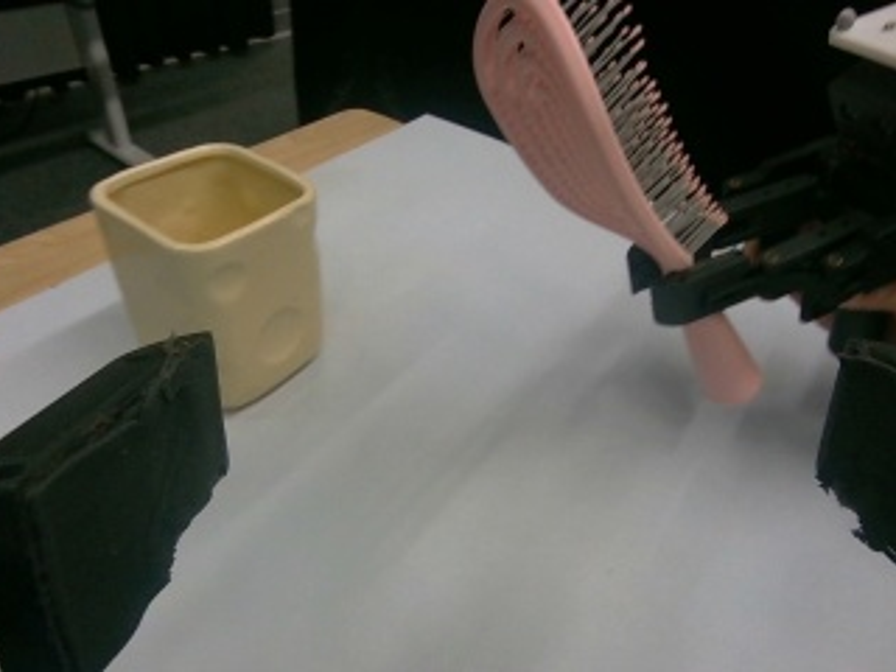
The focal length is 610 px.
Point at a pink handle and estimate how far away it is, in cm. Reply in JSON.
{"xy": [726, 368], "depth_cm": 28.7}
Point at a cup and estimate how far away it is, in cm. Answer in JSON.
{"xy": [205, 214], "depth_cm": 33.7}
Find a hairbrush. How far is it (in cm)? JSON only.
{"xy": [569, 91], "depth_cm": 18.2}
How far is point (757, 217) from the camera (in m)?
0.268
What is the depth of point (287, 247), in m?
0.292
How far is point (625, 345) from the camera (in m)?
0.407
